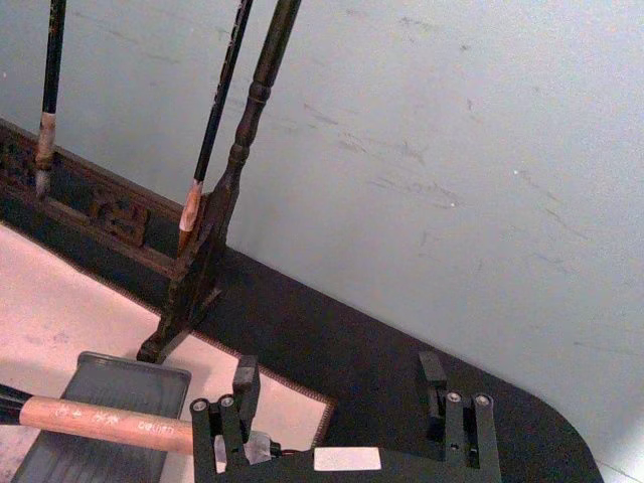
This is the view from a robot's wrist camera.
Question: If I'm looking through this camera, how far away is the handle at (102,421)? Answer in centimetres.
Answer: ~17.4 cm

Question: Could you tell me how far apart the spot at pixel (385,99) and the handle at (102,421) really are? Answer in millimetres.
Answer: ~337 mm

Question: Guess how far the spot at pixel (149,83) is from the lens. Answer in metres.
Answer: ~0.437 m

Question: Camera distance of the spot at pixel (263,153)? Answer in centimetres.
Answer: ~42.9 cm

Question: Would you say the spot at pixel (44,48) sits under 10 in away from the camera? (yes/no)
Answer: No

